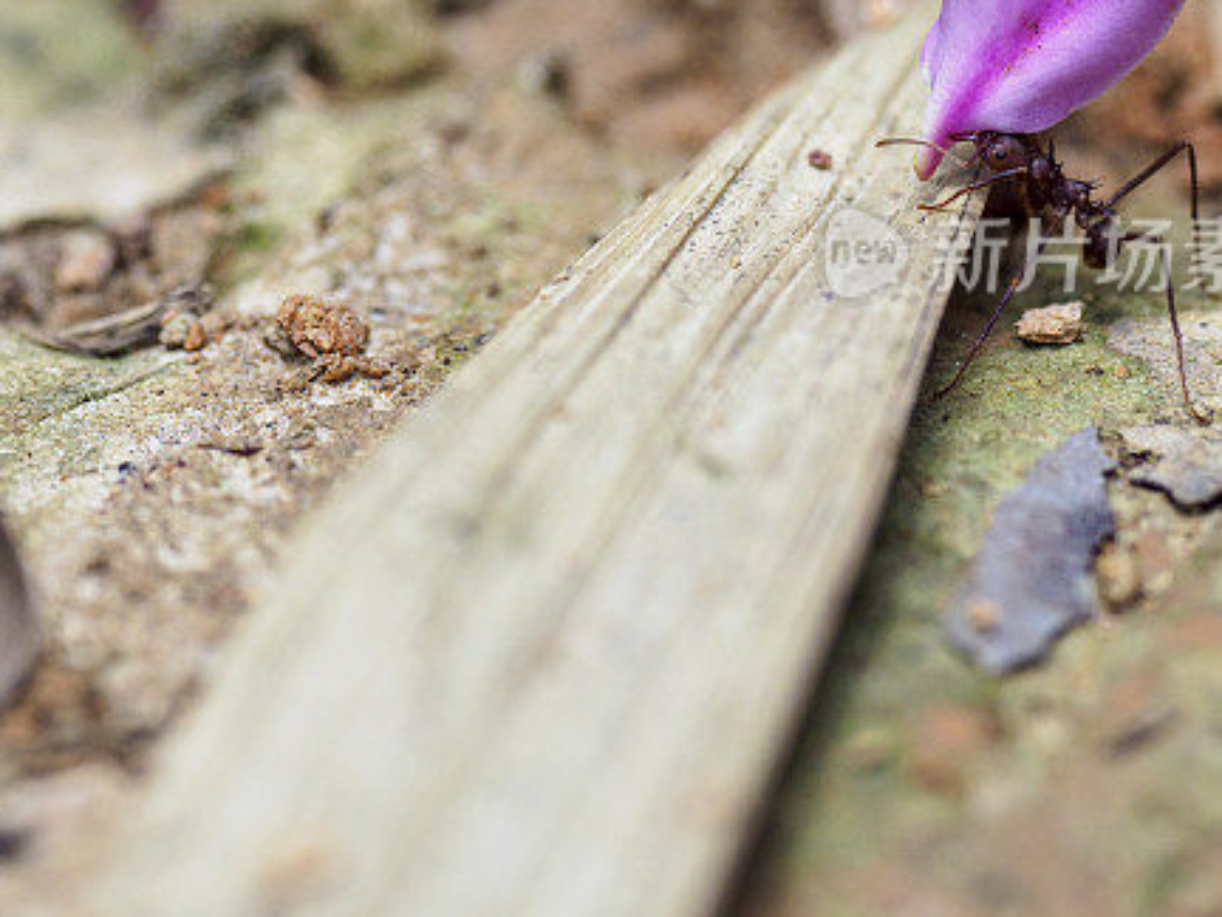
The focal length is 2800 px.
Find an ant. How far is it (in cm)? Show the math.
Location: (1059, 210)
Opposite edges: (895, 137), (1206, 414)
Size in the image = √((1206 - 895)² + (414 - 137)²) = 416 px
Real size ≈ 1.3 cm
Depth = focal length × real size / size in the image = 2800 × 1.3 / 416 = 8.8 cm
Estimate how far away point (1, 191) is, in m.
0.099
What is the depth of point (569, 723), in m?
0.069
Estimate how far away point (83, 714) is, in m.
0.073
